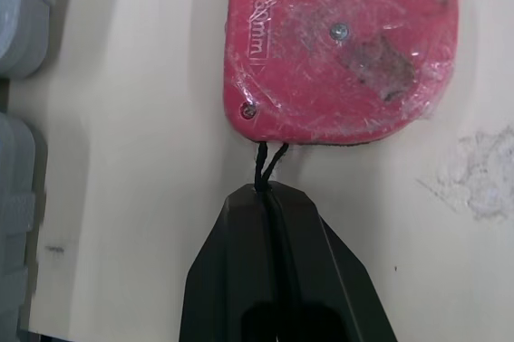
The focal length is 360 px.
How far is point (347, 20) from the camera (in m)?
0.09
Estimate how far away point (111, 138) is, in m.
0.12
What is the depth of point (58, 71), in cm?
12.1
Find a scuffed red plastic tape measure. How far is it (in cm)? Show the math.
Position in the image: (342, 30)
Endpoints: (227, 43), (456, 43)
Span in pixels = 456 - 227 = 229 px
True span ≈ 5.4 cm
Distance = focal length * true span / span in pixels = 360 * 5.4 / 229 = 8.5 cm
